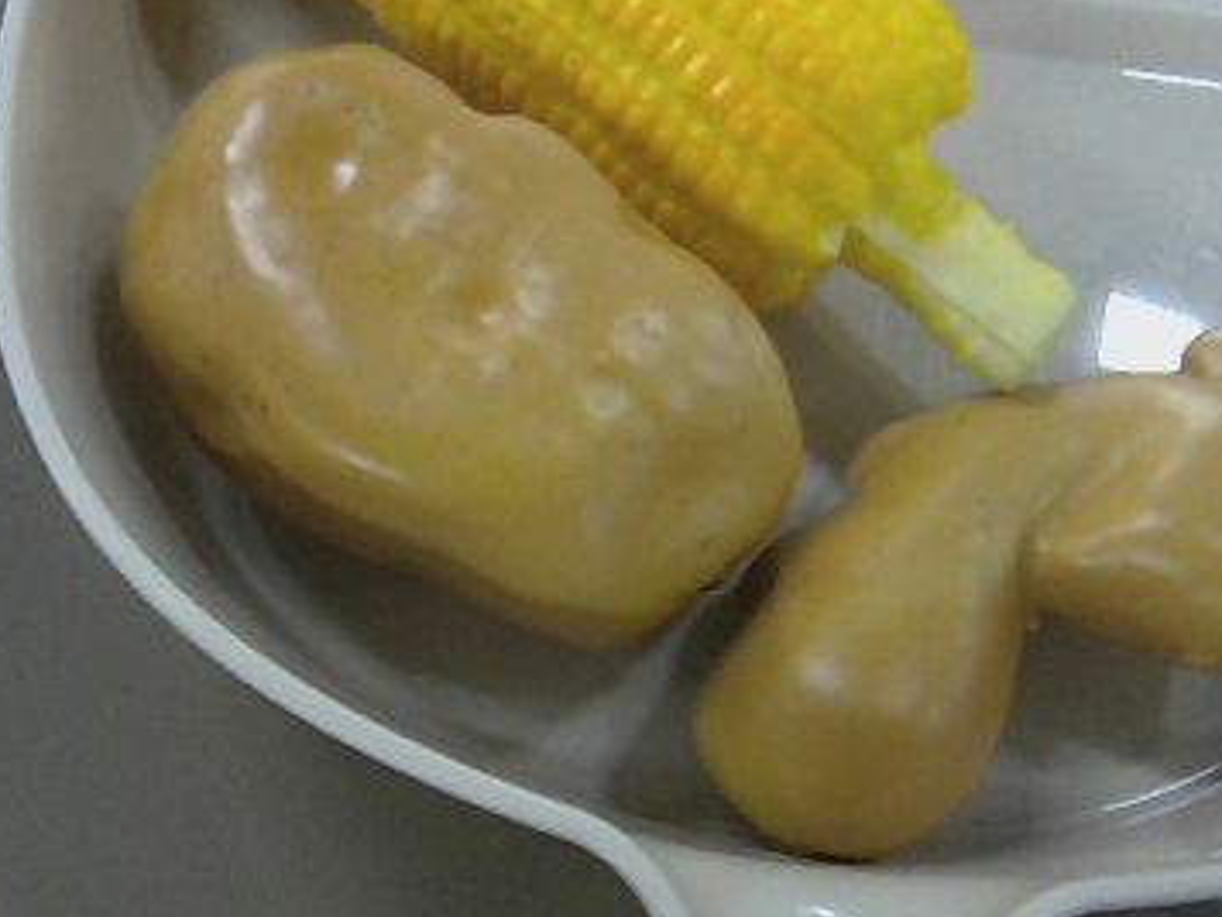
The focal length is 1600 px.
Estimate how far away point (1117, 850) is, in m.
0.20
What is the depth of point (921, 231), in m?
0.21
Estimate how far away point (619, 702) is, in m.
0.23
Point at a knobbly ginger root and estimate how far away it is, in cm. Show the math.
Location: (1179, 513)
Edge pixels: (1057, 388), (1190, 664)
Size in pixels = sqrt((1190 - 1057)**2 + (664 - 388)**2) = 306 px
Real size ~ 4.0 cm
Depth = focal length * real size / size in pixels = 1600 * 4.0 / 306 = 20.9 cm
